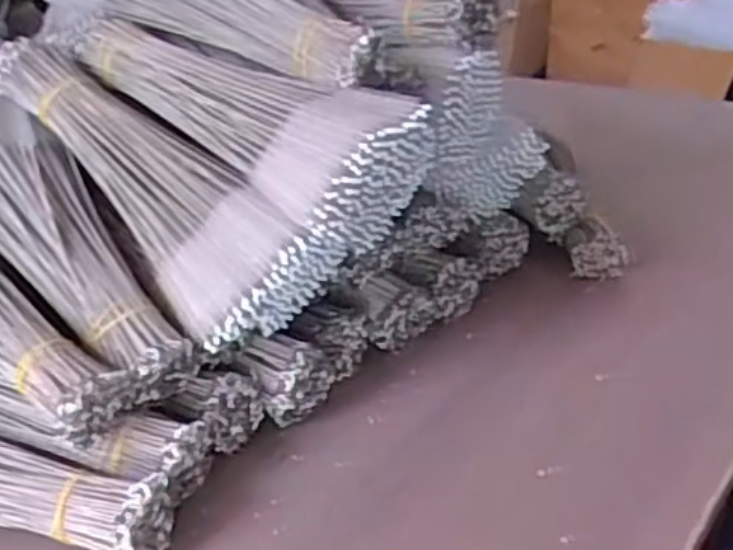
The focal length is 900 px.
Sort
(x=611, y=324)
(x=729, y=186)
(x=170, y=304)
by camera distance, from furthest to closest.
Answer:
(x=729, y=186)
(x=611, y=324)
(x=170, y=304)

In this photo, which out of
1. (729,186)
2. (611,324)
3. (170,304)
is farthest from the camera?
(729,186)

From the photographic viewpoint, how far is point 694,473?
0.50 m

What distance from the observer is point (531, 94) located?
1.04 m

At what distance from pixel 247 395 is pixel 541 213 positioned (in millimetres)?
287

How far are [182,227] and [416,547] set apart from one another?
214 mm

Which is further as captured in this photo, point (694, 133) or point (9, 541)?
point (694, 133)

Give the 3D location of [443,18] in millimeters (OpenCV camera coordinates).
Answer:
(51, -170, 600)

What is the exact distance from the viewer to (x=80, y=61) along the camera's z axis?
23.29 inches

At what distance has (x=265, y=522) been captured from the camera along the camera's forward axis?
1.542ft

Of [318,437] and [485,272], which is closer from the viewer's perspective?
[318,437]

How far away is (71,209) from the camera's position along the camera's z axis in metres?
0.54

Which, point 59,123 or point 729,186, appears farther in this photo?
point 729,186

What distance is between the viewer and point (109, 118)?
0.54 metres

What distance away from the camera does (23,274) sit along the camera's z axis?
20.30 inches

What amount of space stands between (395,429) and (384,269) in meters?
0.13

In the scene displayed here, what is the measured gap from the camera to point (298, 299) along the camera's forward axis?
21.11 inches

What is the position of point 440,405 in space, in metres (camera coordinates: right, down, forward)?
(0.045, 0.080, 0.554)

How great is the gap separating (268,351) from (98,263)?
0.366ft

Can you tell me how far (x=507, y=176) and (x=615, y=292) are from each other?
0.12 meters

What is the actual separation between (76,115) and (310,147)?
16.3 cm

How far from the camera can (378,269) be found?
2.019 feet

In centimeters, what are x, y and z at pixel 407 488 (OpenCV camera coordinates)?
(2.2, 11.4, 48.2)
